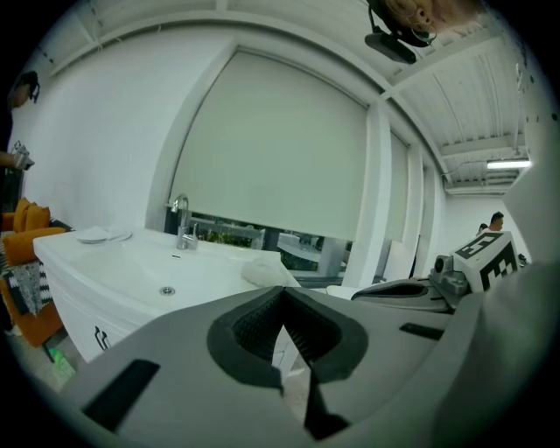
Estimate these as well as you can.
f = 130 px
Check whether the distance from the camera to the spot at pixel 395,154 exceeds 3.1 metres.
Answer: no
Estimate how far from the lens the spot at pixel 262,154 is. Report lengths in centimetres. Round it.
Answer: 85 centimetres
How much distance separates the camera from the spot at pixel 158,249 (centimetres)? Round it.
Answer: 48 centimetres
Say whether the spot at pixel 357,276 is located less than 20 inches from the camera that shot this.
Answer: no
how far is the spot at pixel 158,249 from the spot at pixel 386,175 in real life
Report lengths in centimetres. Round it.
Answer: 178 centimetres
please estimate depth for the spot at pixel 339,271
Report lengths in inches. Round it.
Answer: 60 inches
